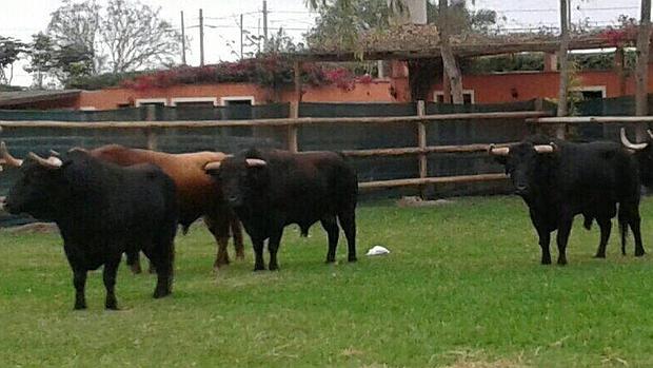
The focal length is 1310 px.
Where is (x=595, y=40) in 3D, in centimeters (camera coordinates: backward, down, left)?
(-2883, -316, -593)

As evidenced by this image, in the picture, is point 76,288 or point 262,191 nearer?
point 76,288

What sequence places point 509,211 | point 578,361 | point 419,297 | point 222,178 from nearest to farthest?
point 578,361
point 419,297
point 222,178
point 509,211

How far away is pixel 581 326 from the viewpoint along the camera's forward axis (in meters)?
9.54

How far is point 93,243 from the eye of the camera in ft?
37.3

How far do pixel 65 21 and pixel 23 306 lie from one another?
53.8 meters

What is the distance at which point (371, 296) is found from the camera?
11.5 metres

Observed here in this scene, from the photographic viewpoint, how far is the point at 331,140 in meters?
23.6

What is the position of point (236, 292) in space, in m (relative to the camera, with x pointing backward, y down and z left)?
(-12.35, 1.02, 0.85)

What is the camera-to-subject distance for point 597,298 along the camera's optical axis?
1083 centimetres

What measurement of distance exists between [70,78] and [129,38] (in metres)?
11.2

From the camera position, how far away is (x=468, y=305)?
1077 cm

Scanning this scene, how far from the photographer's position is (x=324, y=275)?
1352 centimetres

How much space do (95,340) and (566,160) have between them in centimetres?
628

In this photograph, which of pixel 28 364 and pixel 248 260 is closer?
pixel 28 364

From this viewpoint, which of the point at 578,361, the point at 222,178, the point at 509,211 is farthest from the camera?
the point at 509,211

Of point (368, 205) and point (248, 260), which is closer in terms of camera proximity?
point (248, 260)

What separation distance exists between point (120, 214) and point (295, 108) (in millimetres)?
11850

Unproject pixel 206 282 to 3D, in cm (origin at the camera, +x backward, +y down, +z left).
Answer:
(-1345, 101, 123)

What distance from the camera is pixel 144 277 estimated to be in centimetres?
1399

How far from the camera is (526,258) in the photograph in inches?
579

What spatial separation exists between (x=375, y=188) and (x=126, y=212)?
482 inches

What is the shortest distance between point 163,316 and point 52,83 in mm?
48216
